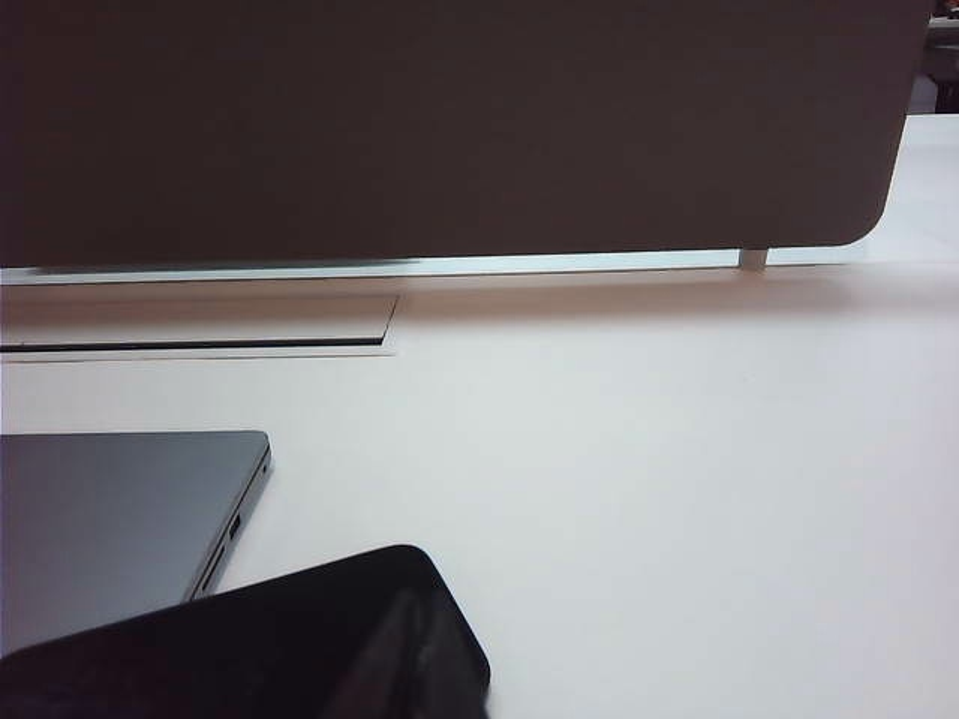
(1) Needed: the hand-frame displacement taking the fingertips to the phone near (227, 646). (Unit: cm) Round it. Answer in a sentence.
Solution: The hand-frame displacement from the fingertips to the phone near (227, 646) is 9 cm left, 14 cm down and 10 cm forward.
